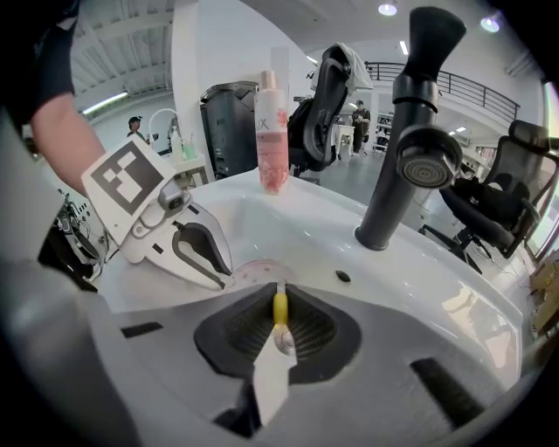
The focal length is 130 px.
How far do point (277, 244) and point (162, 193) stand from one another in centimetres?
17.8

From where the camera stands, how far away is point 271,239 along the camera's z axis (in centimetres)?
23.3

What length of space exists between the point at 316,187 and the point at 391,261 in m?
0.190

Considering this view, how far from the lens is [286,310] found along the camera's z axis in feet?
0.309

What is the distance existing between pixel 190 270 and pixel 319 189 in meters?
0.248

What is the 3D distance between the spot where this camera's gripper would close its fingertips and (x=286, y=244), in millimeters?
104

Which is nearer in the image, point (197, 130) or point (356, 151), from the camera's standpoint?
point (197, 130)

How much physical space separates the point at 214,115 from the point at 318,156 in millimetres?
1054

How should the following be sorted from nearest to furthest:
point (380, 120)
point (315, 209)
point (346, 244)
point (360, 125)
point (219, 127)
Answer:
point (346, 244)
point (315, 209)
point (219, 127)
point (360, 125)
point (380, 120)

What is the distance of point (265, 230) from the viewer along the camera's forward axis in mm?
238

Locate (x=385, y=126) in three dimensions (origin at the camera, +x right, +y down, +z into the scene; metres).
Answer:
(3.607, -3.248, 3.305)

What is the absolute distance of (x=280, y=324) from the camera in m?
0.092

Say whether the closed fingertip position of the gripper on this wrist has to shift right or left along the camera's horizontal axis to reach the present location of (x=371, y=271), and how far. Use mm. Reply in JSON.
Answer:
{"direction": "right", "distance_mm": 104}

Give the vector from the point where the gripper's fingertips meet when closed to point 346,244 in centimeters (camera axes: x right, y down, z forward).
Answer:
(8.7, -2.2, 4.7)

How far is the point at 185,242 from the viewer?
161 mm

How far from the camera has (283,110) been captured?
0.561ft

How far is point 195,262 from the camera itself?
5.32 inches

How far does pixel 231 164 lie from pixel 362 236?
51.82 inches

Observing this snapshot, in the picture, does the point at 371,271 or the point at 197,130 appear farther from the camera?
the point at 197,130

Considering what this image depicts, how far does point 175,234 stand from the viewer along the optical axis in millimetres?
123

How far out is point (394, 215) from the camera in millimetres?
110

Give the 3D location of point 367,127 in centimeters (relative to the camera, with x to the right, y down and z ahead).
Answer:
(251.4, -272.7, 302.1)

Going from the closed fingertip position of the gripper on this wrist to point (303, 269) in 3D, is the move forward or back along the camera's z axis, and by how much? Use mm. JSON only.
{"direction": "forward", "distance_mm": 85}

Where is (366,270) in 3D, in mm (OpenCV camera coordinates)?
(92, 56, 124)

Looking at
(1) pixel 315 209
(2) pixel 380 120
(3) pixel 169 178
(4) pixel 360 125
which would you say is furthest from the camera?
(2) pixel 380 120

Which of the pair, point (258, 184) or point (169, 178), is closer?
point (169, 178)

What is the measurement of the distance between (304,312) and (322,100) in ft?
3.089
